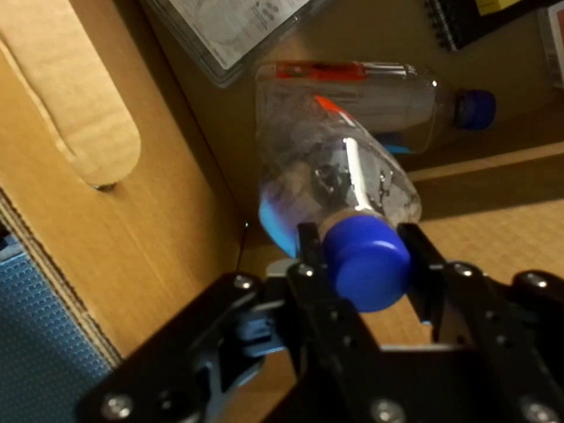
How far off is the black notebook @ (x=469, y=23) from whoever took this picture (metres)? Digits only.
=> 0.329
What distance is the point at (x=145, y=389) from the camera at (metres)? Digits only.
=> 0.082
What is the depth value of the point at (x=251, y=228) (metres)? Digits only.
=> 0.384
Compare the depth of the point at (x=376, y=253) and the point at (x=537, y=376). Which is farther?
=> point at (x=376, y=253)
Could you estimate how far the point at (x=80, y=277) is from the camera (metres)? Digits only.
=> 0.141
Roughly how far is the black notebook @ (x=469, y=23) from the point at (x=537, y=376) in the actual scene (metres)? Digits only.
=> 0.322
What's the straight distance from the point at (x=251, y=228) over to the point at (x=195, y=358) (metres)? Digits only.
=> 0.292
